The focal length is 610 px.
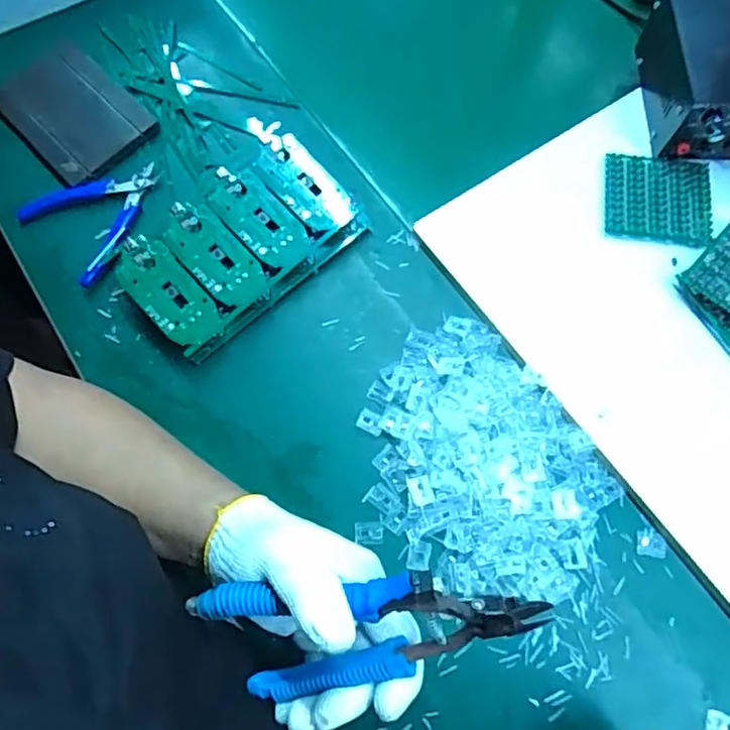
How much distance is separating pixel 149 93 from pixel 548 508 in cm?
49.9

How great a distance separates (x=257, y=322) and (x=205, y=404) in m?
0.079

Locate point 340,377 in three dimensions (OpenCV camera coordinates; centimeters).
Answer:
(-1.9, 1.0, 48.1)

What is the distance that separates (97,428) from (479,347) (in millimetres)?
283

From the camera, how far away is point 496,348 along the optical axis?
47.9cm

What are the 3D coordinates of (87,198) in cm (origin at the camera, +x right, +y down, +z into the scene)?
(-24.0, -14.4, 52.8)

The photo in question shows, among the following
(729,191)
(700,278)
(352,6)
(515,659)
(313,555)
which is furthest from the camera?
(352,6)

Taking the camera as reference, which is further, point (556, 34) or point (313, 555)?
point (556, 34)

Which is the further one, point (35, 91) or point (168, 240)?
point (35, 91)

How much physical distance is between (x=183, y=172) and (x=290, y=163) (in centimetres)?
10.7

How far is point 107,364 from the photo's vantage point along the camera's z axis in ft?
1.602

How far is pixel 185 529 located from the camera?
1.260 feet

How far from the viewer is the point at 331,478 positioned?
0.457 m

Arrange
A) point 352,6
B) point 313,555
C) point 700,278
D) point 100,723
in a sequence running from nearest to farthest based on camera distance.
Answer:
point 100,723 → point 313,555 → point 700,278 → point 352,6

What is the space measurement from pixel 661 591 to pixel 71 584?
0.376m

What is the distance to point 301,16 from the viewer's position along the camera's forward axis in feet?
2.843

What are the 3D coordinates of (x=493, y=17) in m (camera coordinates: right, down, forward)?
(0.194, -0.524, 0.920)

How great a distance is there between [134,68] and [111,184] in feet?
0.449

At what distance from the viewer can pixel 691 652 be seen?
0.412 m

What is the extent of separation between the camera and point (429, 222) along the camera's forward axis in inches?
20.40

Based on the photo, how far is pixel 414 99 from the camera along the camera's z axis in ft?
3.456

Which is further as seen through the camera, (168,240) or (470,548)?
(168,240)

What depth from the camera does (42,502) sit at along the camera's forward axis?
0.934 feet
